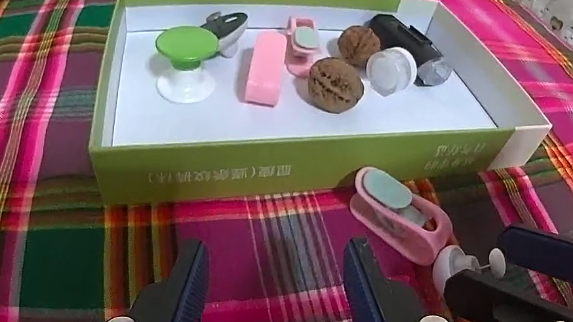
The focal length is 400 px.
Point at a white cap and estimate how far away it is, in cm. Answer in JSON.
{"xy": [390, 68], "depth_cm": 23.3}
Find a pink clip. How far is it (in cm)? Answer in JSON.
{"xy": [269, 48], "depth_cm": 22.0}
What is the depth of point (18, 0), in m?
0.279
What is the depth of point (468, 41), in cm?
26.1
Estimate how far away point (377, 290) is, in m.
0.090
